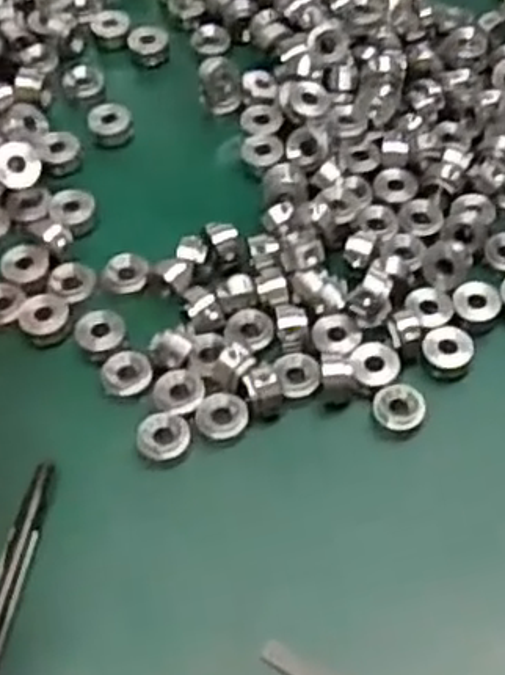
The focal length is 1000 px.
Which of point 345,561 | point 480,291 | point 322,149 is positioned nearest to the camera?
point 345,561

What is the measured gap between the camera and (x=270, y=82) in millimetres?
479

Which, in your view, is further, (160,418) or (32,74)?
(32,74)

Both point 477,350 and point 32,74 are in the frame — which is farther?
point 32,74

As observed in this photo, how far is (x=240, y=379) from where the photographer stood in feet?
1.236

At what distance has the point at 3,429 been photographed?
0.382m

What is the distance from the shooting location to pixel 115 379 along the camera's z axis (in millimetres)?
390

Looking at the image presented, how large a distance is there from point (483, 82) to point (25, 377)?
252 mm

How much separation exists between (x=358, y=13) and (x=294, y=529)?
0.854 feet

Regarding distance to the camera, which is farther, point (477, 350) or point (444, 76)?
point (444, 76)

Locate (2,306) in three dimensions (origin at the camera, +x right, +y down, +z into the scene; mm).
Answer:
(-101, -12, 414)

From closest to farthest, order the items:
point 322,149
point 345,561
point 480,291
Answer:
point 345,561 → point 480,291 → point 322,149

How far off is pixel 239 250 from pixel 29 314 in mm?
88

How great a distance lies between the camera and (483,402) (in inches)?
15.07

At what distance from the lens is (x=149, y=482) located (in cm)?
37.3

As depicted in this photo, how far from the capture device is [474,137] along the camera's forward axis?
1.487 feet

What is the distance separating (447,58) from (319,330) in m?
0.172

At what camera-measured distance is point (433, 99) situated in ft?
1.508

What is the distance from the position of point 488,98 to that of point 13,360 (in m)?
0.245

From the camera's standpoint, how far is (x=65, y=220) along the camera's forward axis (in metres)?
0.440

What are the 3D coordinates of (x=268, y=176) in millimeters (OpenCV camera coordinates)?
(7, -70, 441)

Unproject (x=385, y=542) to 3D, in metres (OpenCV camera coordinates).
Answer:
(0.048, 0.074, 0.358)

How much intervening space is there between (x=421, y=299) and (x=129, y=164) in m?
0.199
